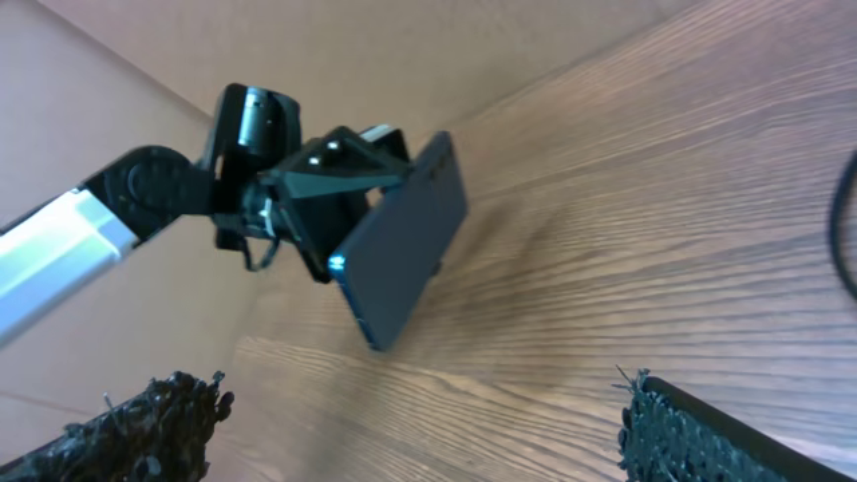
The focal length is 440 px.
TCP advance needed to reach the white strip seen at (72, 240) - 19.4 cm
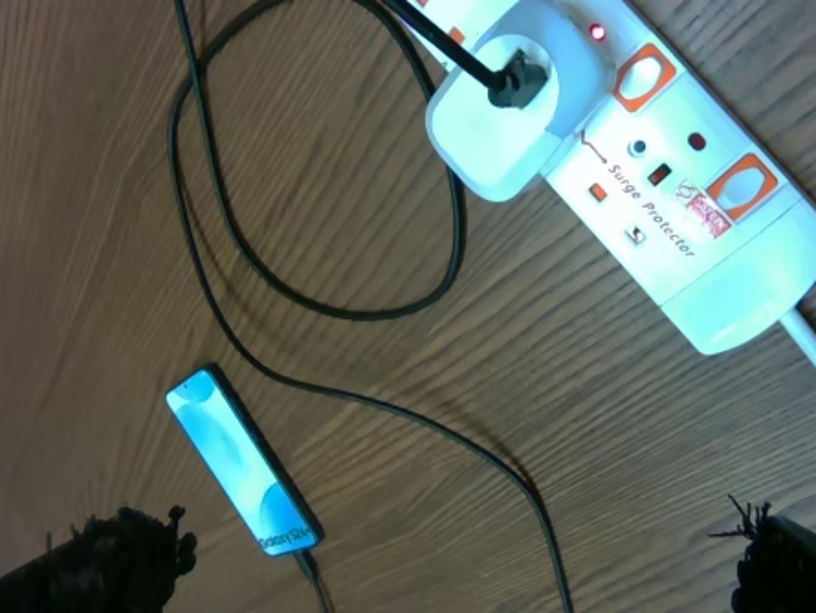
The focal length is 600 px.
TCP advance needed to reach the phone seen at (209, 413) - 30.8 cm
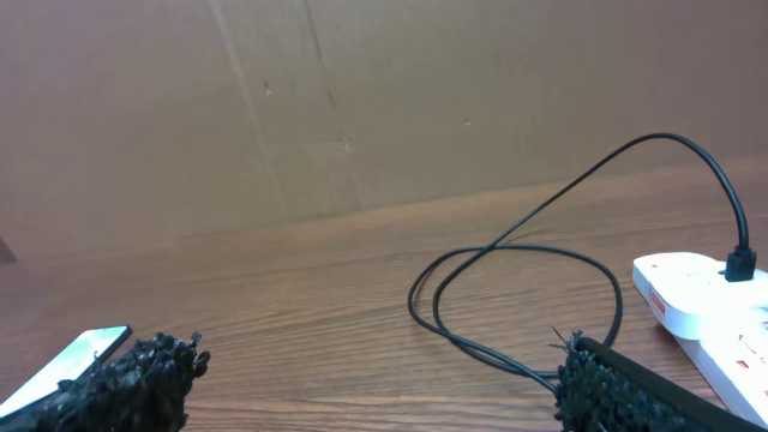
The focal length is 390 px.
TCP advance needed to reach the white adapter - 13.5 cm
